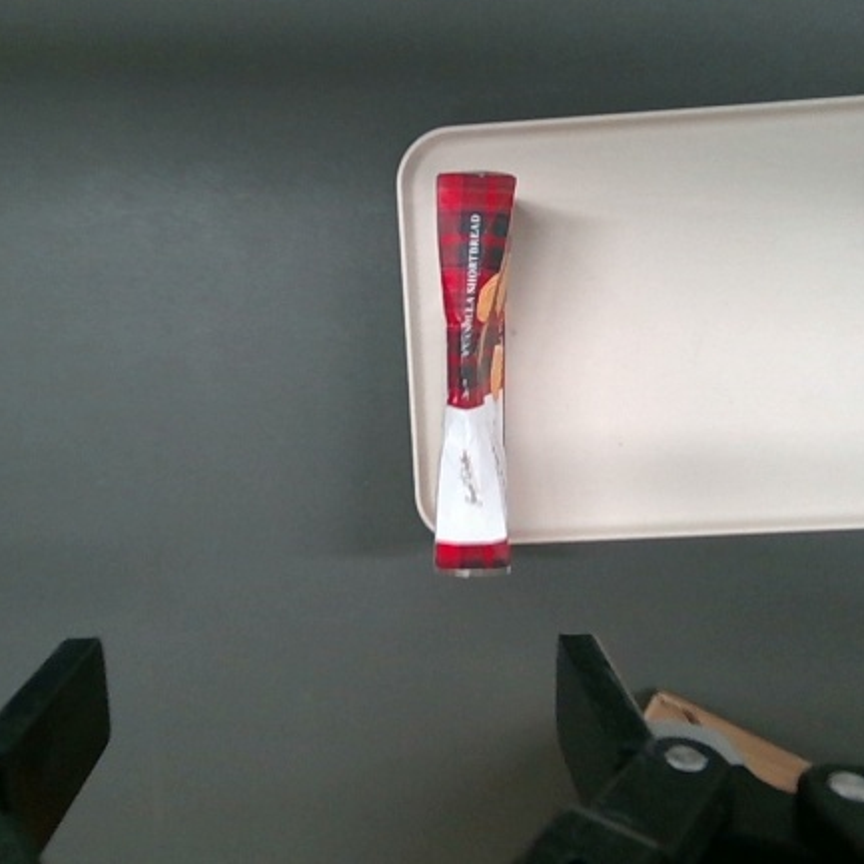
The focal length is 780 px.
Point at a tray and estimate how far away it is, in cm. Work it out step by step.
Location: (737, 346)
Opposite edges: (704, 110), (722, 534)
Size in the image = √((722 − 704)² + (534 − 110)²) = 424 px
Actual size ≈ 26.4 cm
Depth = focal length × actual size / size in the image = 780 × 26.4 / 424 = 48.6 cm
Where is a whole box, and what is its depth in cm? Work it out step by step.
Location: (473, 376)
Opposite edges: (473, 569), (475, 172)
Size in the image = √((475 − 473)² + (569 − 172)²) = 397 px
Actual size ≈ 20.5 cm
Depth = focal length × actual size / size in the image = 780 × 20.5 / 397 = 40.3 cm
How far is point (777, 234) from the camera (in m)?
0.472
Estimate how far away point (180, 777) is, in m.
0.547
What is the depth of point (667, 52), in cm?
46.5
